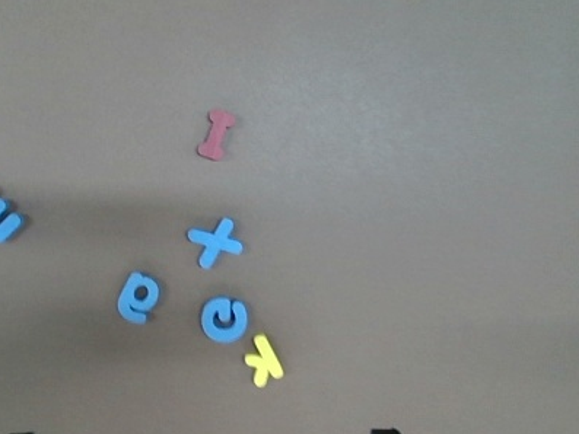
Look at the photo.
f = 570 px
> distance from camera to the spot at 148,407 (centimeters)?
39.4 cm
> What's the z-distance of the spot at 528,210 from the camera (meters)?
0.408 m
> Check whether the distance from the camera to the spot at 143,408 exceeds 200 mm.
yes
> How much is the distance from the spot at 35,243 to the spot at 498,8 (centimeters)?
35.0 cm
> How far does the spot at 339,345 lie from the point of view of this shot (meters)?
0.404 m
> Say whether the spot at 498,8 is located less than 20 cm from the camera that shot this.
no
